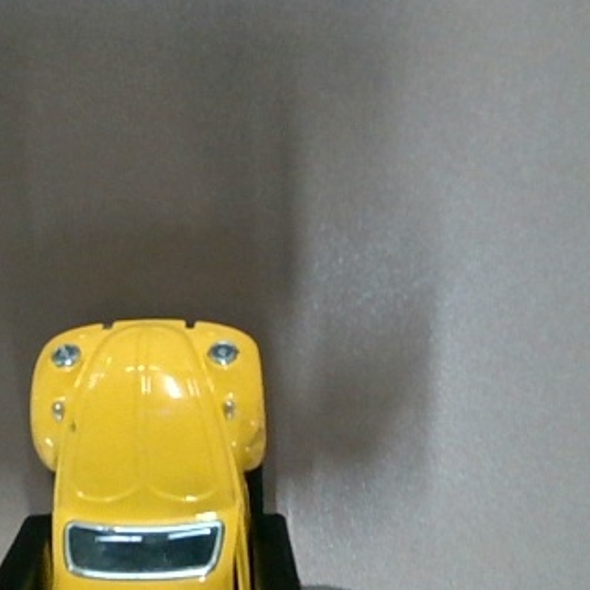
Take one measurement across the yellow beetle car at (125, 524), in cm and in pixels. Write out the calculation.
Real size ≈ 3.4 cm
Edge pixels: (53, 524), (248, 524)
Size in the image = 248 − 53 = 195 px
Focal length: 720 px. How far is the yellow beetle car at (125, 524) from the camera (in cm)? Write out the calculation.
Depth = focal length × real size / size in the image = 720 × 3.4 / 195 = 12.6 cm
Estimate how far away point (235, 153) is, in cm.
14.5
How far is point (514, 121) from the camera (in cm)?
14.0
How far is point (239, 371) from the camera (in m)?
0.13
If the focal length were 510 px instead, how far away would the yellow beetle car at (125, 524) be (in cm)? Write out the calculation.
Depth = focal length × real size / size in the image = 510 × 3.4 / 195 = 8.9 cm
